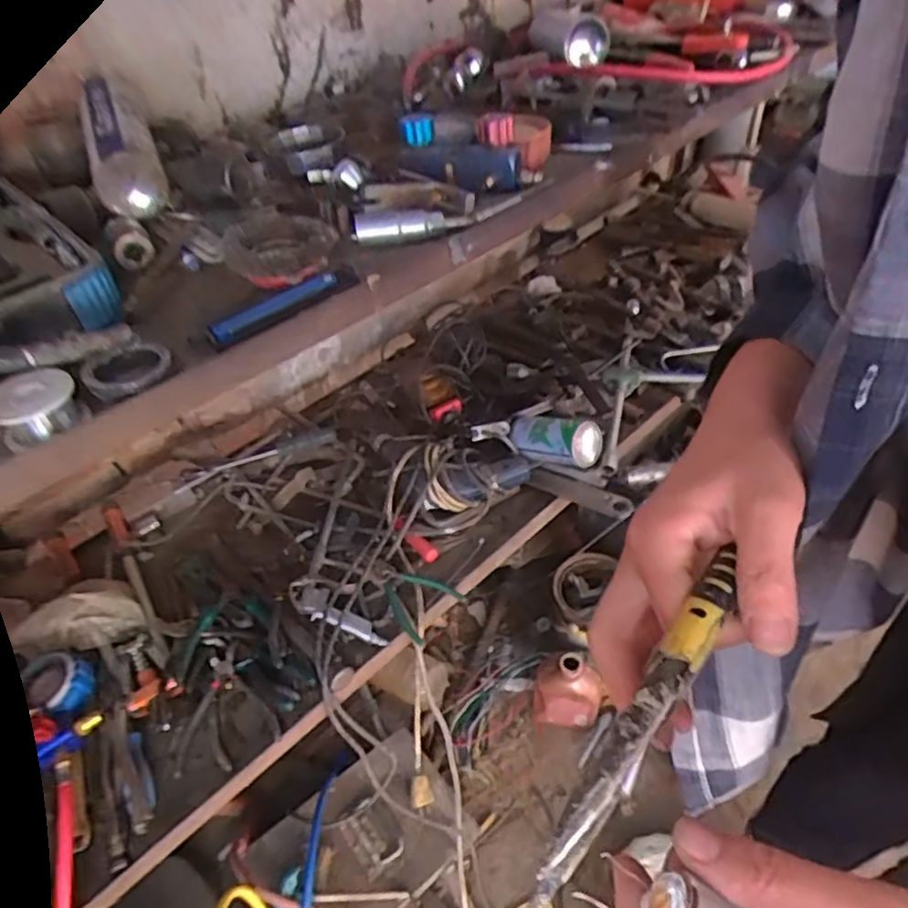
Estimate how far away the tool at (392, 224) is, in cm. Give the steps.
Edges: (352, 227), (444, 223)
Actual size across the view ≈ 8.0 cm
Apparent size = √((444 − 352)² + (227 − 223)²) = 92 px
Focal length ≈ 650 px
Distance from the camera = focal length × actual size / apparent size = 650 × 8.0 / 92 = 56.5 cm
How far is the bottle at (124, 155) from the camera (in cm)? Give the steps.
Edges: (92, 74), (145, 219)
Actual size across the view ≈ 14.9 cm
Apparent size = √((145 − 92)² + (219 − 74)²) = 154 px
Distance from the camera = focal length × actual size / apparent size = 650 × 14.9 / 154 = 62.9 cm
